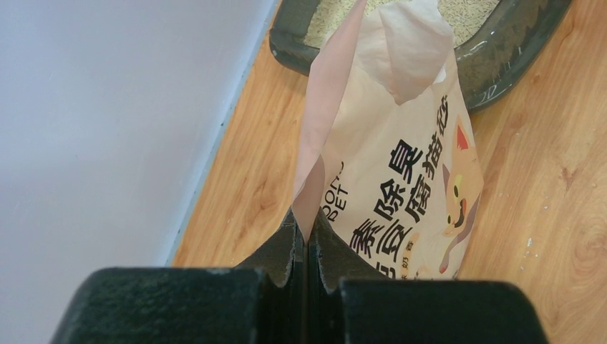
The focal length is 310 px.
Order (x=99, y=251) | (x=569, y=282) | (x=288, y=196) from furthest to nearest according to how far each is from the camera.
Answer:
(x=99, y=251), (x=288, y=196), (x=569, y=282)

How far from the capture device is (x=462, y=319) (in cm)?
3.2

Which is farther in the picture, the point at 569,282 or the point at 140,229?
the point at 140,229

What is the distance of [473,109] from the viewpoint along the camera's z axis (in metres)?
0.30

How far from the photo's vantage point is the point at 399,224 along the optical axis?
0.19 m

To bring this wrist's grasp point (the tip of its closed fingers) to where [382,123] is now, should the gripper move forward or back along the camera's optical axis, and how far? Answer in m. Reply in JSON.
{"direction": "forward", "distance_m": 0.020}

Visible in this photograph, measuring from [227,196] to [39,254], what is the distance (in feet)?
0.92

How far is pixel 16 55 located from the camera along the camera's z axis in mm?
366

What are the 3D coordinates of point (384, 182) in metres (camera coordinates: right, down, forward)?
(0.043, 0.004, 0.176)

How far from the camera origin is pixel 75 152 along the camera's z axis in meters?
0.44

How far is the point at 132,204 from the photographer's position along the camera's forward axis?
52.7cm

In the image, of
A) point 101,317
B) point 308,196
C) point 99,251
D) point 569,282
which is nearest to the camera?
point 101,317

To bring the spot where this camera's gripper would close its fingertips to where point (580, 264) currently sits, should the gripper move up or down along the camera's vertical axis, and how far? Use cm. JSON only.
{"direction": "down", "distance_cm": 6.6}

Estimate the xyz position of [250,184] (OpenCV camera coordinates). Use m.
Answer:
(-0.099, 0.016, 0.520)

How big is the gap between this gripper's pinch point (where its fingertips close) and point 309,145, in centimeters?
4.2

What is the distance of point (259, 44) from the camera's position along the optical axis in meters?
0.59

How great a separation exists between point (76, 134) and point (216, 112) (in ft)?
0.76

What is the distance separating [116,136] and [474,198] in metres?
0.50

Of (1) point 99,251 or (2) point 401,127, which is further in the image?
(1) point 99,251

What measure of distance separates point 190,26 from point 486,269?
1.802 ft

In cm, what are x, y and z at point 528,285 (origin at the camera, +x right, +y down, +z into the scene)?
(21.7, 10.9, 30.2)

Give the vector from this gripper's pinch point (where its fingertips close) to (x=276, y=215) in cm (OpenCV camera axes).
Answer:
(-4.9, 4.5, 33.0)

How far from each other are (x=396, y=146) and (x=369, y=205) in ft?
0.13

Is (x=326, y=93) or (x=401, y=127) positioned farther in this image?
(x=401, y=127)

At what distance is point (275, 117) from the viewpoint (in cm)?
52.2

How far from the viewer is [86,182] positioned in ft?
1.52

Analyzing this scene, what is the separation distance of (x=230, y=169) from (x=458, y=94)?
41.4 cm
